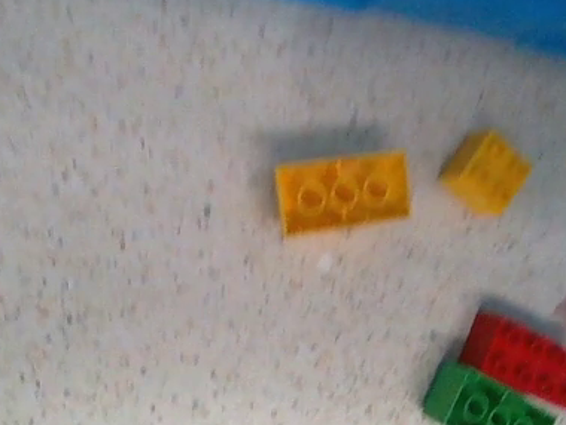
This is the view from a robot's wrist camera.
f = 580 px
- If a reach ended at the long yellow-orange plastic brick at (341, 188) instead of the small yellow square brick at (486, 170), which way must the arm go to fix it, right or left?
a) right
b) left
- a
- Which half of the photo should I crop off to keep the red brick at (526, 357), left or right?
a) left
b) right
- a
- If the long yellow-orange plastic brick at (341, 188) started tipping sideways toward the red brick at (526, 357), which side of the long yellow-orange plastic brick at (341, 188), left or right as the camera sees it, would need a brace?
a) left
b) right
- b
